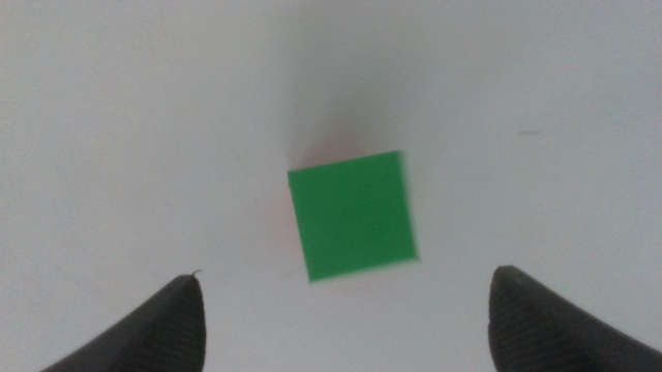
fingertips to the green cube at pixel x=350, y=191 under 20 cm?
Yes
